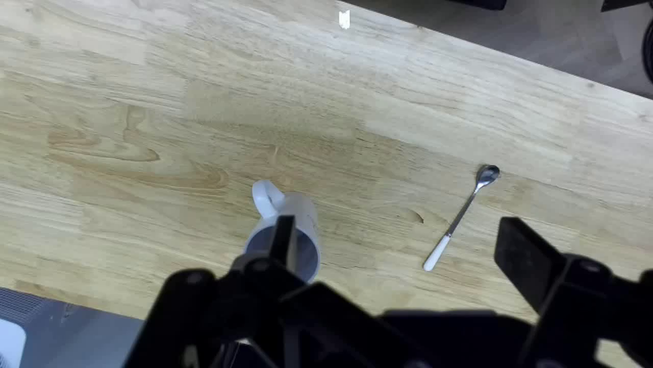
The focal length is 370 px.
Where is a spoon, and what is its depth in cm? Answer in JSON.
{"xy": [488, 171], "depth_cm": 49.9}
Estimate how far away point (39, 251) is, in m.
0.549
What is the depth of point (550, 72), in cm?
46.4
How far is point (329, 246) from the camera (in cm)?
54.3
